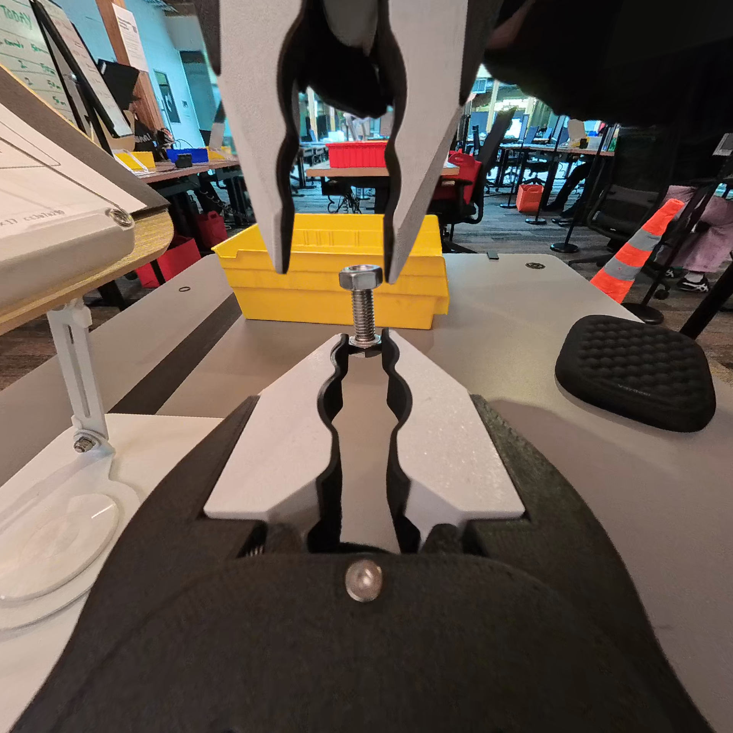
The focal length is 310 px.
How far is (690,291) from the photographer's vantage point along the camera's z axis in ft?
7.148

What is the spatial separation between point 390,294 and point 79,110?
4.338ft

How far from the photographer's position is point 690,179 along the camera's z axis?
1702 millimetres

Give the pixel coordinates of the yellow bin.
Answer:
[337, 293]

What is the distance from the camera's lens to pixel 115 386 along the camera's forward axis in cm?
32.8

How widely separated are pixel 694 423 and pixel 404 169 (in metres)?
0.331

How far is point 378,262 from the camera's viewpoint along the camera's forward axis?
34.7 centimetres

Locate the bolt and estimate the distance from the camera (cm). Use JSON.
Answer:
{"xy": [362, 313], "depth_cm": 13.5}

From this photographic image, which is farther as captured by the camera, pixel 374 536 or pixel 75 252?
pixel 374 536

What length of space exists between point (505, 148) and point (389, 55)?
6.125m

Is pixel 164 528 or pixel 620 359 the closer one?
pixel 164 528

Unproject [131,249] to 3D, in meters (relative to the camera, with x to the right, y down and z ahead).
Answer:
(-0.136, -0.068, 0.178)

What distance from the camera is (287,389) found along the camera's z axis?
97 mm

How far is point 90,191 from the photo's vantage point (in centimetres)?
17.7

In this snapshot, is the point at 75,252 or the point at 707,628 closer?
the point at 75,252

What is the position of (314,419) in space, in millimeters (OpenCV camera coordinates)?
(-14, 15, 85)

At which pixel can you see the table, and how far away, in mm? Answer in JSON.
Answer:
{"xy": [535, 317], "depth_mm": 437}

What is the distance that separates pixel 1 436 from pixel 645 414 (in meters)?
0.574

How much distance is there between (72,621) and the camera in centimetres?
16.6

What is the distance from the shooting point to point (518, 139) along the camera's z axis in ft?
16.365
